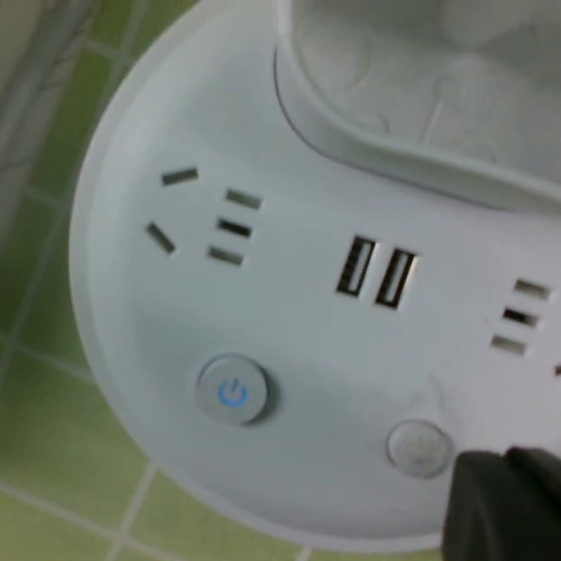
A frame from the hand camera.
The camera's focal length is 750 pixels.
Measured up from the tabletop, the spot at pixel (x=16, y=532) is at 0 cm.
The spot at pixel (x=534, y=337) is 3 cm above the tabletop.
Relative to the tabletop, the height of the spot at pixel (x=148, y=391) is 3 cm.
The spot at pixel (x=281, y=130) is 3 cm above the tabletop.
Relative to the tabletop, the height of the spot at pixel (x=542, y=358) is 3 cm.
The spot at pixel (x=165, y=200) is 3 cm above the tabletop.
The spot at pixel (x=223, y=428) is 3 cm above the tabletop.
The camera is 19 cm above the tabletop.
